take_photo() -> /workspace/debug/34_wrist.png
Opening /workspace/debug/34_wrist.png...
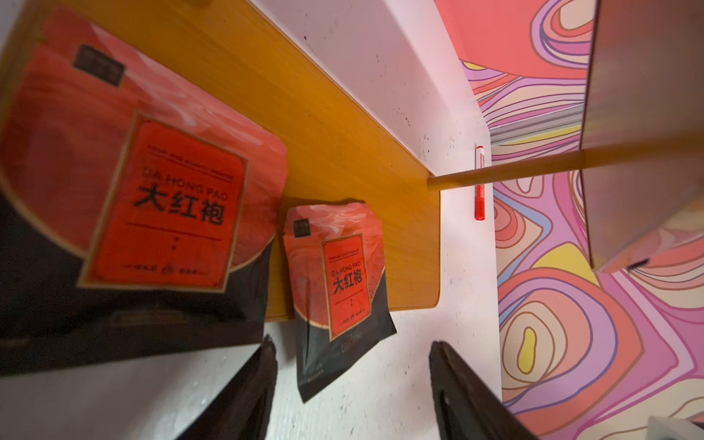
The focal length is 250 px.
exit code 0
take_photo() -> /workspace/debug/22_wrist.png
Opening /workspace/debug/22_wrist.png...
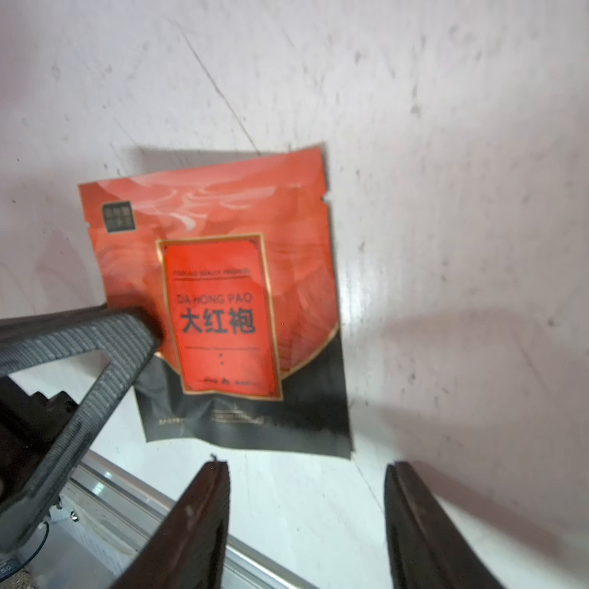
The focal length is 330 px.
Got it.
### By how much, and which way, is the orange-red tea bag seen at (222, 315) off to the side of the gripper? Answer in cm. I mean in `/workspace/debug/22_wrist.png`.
3.1 centimetres to the left

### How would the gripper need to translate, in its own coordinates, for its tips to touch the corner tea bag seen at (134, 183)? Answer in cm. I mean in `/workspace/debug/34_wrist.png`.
6.7 centimetres to the left, then 6.3 centimetres up, then 0.9 centimetres forward

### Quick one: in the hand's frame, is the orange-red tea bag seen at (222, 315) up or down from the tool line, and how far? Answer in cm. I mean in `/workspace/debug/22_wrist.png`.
3.3 centimetres up

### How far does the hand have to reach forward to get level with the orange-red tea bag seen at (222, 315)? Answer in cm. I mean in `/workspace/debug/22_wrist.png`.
3.2 centimetres

